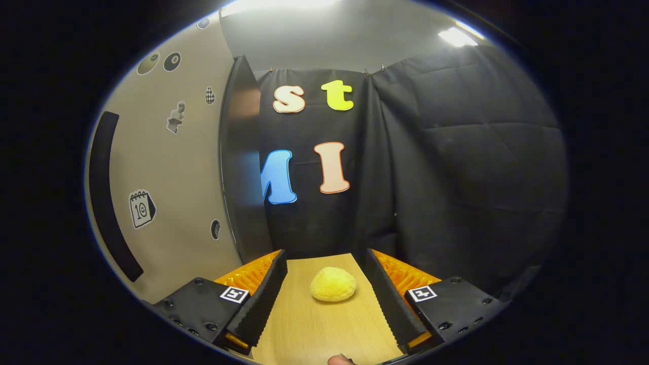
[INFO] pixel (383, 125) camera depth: 83.0 cm.
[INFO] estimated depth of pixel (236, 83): 28.2 cm.
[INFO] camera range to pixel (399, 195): 78.4 cm.
